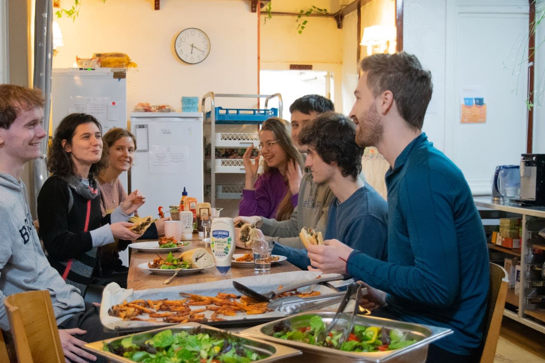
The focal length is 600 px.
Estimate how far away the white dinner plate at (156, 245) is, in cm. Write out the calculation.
Edge pixels: (129, 245), (189, 245)
Actual span ≈ 27.4 cm
Span in the image = 189 - 129 = 60 px
Distance = focal length × actual span / span in the image = 600 × 27.4 / 60 = 274.0 cm
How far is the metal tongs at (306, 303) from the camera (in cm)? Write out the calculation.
Edge pixels: (268, 308), (343, 297)
Actual span ≈ 18.8 cm
Span in the image = √((343 - 268)² + (308 - 297)²) = 76 px
Distance = focal length × actual span / span in the image = 600 × 18.8 / 76 = 148.4 cm
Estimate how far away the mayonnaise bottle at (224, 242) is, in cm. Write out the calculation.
Edge pixels: (222, 217), (222, 274)
Actual span ≈ 20.3 cm
Span in the image = 274 - 217 = 57 px
Distance = focal length × actual span / span in the image = 600 × 20.3 / 57 = 213.7 cm
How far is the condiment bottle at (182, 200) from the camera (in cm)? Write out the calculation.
Edge pixels: (185, 187), (180, 211)
Actual span ≈ 13.8 cm
Span in the image = √((185 - 180)² + (211 - 187)²) = 25 px
Distance = focal length × actual span / span in the image = 600 × 13.8 / 25 = 331.2 cm
